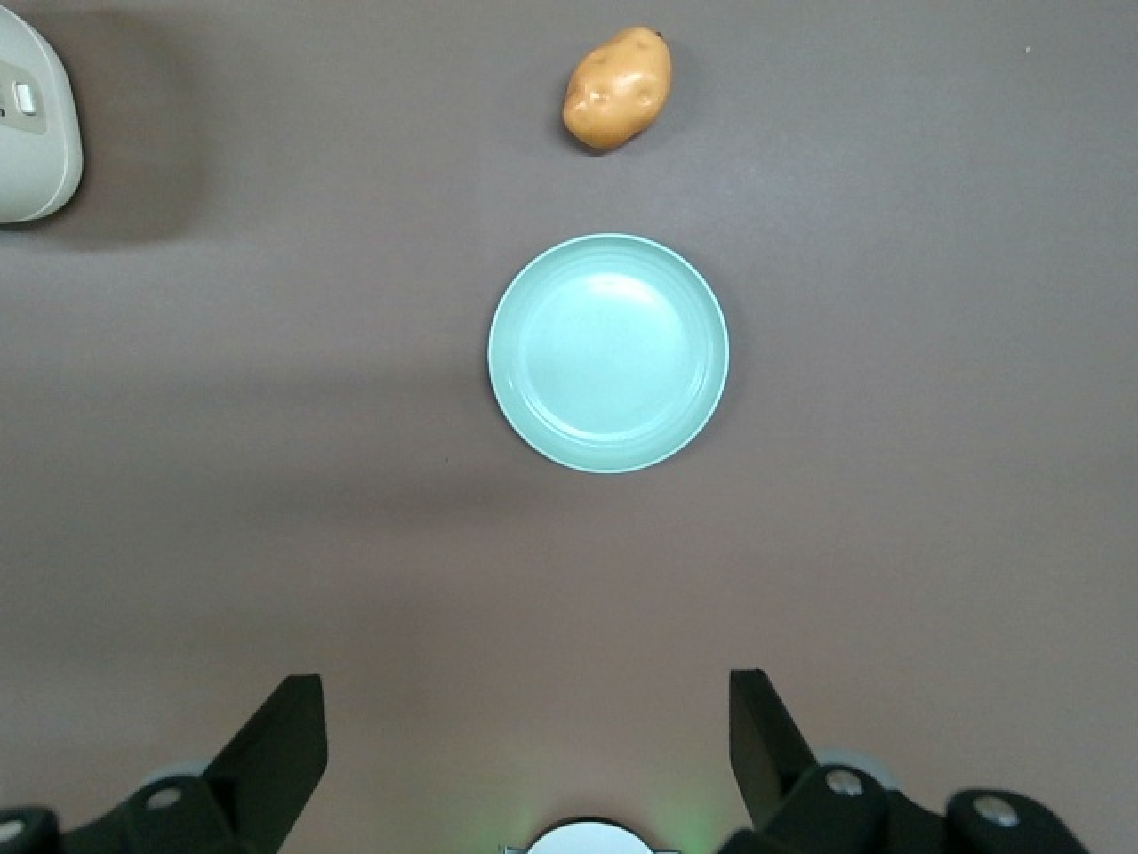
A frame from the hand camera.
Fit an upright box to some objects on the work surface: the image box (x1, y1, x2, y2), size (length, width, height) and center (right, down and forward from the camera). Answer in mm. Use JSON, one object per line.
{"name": "turquoise plate", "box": [489, 233, 729, 473], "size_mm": [195, 194, 16], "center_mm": [33, -60, 580]}

